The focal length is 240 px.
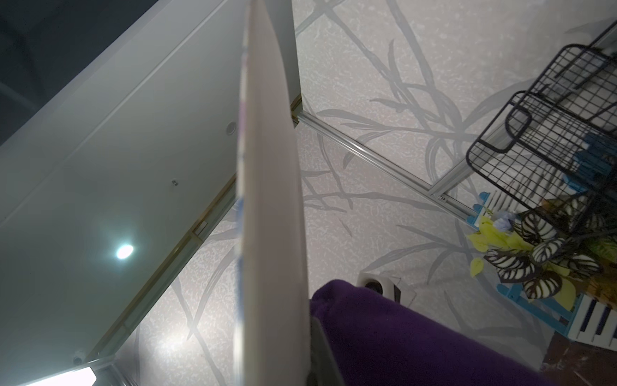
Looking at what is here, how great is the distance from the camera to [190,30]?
146.1cm

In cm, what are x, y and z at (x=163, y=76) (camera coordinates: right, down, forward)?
(-93.3, -70.1, 146.3)

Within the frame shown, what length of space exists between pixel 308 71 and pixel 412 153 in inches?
15.74

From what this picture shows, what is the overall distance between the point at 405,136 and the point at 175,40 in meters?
1.503

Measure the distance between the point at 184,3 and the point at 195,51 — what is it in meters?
0.255

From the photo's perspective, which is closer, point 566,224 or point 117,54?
point 566,224

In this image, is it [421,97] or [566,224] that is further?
[421,97]

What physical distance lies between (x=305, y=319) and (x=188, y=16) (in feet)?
6.072

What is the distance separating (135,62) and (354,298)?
1.713 metres

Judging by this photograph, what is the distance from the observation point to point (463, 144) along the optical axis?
0.608 meters

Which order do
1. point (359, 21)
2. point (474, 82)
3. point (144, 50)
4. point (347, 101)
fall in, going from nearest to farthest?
1. point (474, 82)
2. point (359, 21)
3. point (347, 101)
4. point (144, 50)

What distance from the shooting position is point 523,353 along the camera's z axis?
680 millimetres

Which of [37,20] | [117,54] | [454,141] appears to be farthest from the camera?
[37,20]

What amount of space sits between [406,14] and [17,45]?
221.5cm

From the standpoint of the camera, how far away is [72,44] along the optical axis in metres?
1.289

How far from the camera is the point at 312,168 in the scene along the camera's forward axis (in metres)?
0.901

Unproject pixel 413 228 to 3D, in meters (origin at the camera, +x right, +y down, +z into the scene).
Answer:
(0.342, 0.109, 0.806)

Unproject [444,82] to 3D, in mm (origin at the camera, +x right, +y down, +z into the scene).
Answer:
(287, -218, 523)

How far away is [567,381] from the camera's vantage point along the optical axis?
1.782 ft

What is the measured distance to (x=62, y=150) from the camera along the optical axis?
47.86 inches

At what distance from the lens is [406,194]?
842 mm

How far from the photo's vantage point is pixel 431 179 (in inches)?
30.83

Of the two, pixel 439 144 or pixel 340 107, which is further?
pixel 340 107
